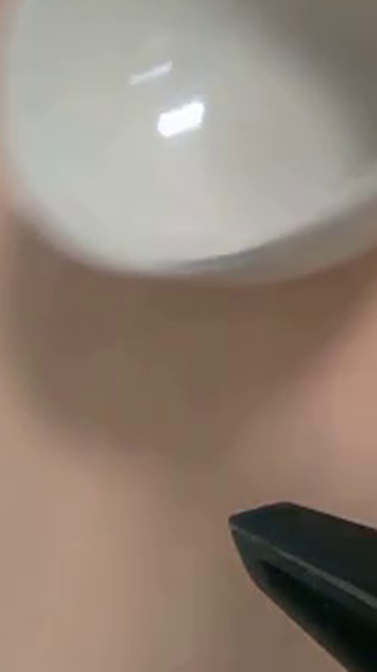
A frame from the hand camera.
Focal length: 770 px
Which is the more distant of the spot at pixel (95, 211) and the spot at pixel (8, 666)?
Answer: the spot at pixel (8, 666)
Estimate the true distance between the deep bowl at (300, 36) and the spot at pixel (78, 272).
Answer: 0.109 metres
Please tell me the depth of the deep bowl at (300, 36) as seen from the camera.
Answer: 0.233 metres
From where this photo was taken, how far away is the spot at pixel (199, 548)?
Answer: 0.231 metres
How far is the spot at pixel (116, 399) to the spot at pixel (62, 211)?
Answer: 0.071 metres
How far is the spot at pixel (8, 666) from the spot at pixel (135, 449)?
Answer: 0.075 metres
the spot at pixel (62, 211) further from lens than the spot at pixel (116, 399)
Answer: no
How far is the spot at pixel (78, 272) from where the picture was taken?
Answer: 0.272 metres
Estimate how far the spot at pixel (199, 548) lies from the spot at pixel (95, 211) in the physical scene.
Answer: 0.101 metres
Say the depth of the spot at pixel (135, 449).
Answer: 0.247 metres
